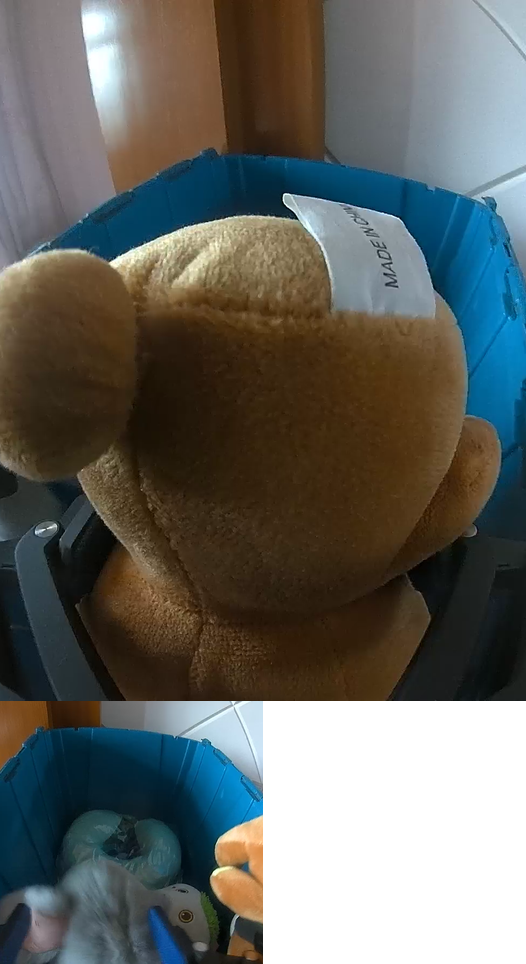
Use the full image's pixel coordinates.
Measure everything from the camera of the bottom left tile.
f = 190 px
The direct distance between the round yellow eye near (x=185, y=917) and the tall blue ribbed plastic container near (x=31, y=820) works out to 27 cm.
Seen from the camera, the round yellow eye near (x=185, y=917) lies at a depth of 23 cm.
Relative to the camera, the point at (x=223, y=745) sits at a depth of 59 cm.
